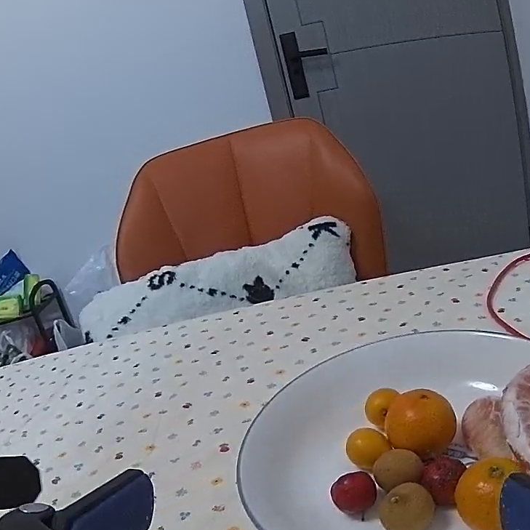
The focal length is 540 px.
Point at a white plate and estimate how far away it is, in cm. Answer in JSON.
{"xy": [290, 464], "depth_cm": 31.2}
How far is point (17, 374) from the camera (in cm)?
58.5
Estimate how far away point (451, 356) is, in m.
0.36
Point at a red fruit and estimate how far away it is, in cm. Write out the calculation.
Position in the image: (354, 494)
Opposite edges: (336, 505), (373, 480)
Span in pixels = sqrt((373 - 336)^2 + (505 - 480)^2) = 45 px
Real span: about 2.3 cm
Depth = focal length * real span / span in pixels = 540 * 2.3 / 45 = 27.6 cm
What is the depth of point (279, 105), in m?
1.72
